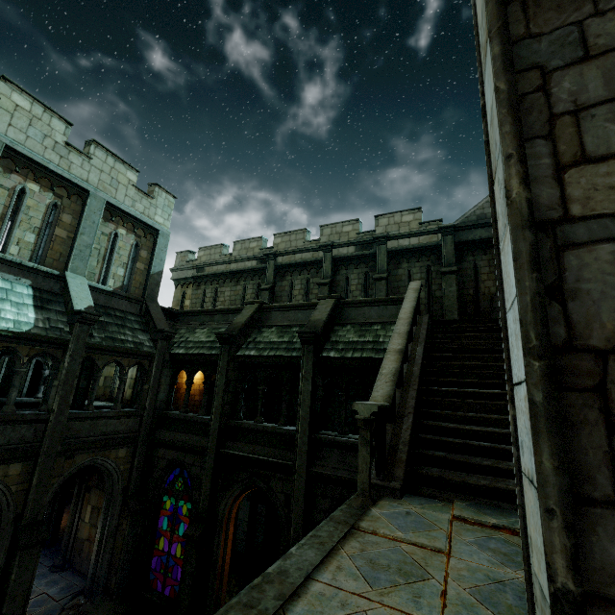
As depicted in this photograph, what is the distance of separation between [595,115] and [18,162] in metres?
14.5

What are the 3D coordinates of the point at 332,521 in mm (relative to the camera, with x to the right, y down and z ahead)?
(281, 2453, 3527)

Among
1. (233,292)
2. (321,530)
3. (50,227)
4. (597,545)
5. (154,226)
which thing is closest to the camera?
(597,545)

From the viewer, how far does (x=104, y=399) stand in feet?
64.1

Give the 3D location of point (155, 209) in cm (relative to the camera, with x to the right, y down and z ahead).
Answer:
(-724, -468, 1461)

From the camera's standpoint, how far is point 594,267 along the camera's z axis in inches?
58.0

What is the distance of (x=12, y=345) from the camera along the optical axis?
8.93 meters

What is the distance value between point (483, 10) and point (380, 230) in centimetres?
1296

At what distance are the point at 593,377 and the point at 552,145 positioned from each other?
125 centimetres

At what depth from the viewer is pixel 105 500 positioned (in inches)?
442

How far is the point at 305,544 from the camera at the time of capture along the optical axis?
296 cm

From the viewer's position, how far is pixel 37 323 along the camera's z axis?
9.47 meters

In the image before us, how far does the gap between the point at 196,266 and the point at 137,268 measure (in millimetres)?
6491

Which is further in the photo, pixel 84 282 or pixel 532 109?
pixel 84 282

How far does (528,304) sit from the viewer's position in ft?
4.94

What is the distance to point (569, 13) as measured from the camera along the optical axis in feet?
6.06

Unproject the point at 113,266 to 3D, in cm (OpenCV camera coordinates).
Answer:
(-812, -171, 1290)

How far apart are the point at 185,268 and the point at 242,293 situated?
5246 millimetres

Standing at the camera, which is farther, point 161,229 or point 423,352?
point 161,229

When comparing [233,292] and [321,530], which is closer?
[321,530]

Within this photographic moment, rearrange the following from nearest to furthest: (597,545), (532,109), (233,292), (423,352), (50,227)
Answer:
(597,545)
(532,109)
(423,352)
(50,227)
(233,292)

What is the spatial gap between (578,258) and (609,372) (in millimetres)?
553

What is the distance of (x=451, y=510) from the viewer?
4109 millimetres
